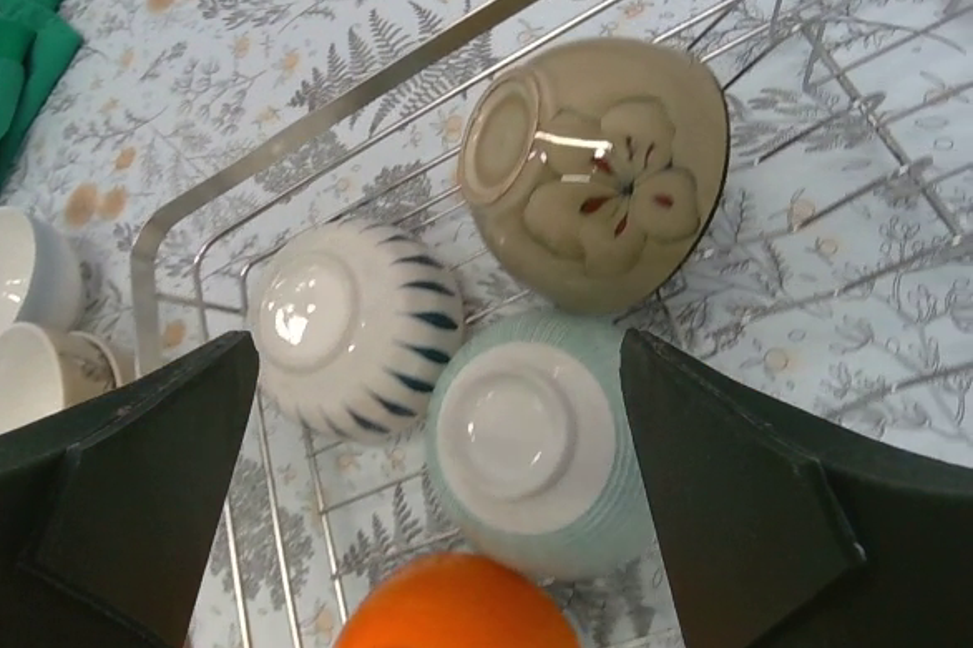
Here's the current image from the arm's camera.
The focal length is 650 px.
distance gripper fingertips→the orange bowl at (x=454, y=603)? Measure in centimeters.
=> Roughly 14.3 cm.
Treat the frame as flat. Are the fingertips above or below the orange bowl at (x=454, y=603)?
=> Above.
